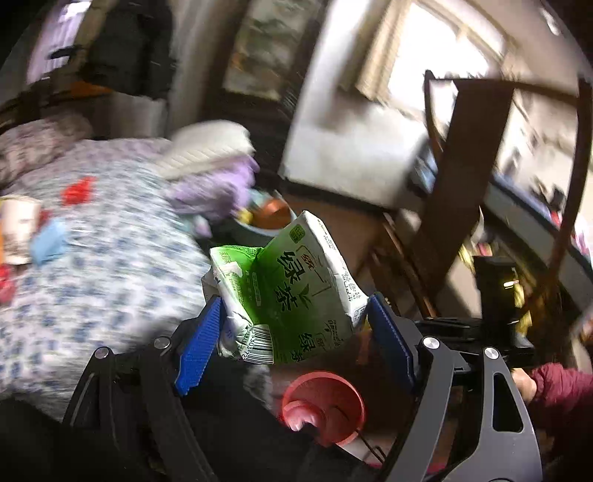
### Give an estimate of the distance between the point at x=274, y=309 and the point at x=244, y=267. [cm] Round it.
3

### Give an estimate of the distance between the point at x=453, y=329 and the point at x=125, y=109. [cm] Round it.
198

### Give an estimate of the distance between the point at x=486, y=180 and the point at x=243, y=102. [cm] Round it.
125

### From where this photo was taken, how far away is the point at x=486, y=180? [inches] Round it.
13

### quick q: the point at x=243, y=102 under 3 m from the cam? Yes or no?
yes

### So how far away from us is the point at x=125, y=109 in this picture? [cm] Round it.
111

